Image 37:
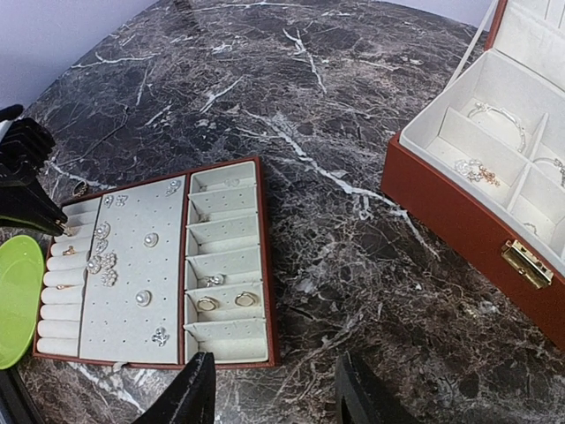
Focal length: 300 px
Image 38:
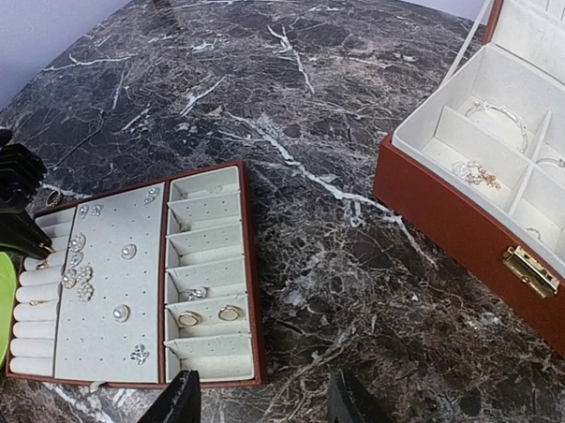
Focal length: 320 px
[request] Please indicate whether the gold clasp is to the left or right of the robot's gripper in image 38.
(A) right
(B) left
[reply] (A)
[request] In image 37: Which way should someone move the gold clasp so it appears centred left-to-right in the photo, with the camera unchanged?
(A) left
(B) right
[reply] (A)
